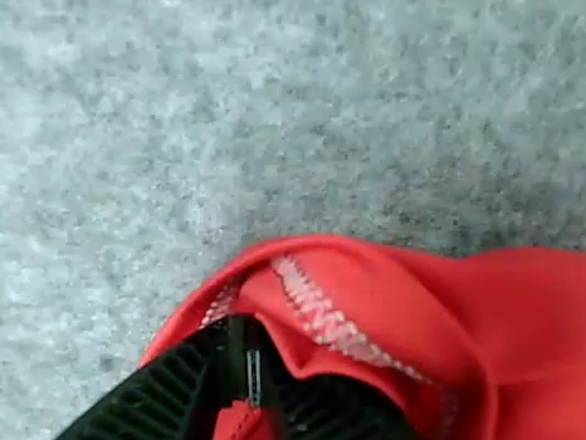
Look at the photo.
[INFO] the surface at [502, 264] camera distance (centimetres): 11.8
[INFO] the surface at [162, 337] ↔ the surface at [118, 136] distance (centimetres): 4.4
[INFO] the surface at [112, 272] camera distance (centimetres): 11.6
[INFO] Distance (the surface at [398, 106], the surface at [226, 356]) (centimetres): 6.0
